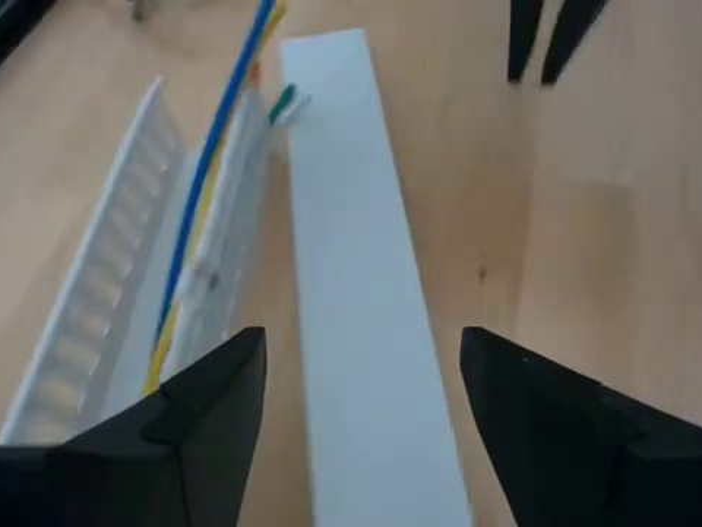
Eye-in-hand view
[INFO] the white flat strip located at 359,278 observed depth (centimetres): 20
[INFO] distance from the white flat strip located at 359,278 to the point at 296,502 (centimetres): 9
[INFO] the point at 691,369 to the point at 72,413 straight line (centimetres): 22
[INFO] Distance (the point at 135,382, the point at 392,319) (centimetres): 11
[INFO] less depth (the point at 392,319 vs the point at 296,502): point at 296,502
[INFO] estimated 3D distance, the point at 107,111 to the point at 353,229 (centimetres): 17
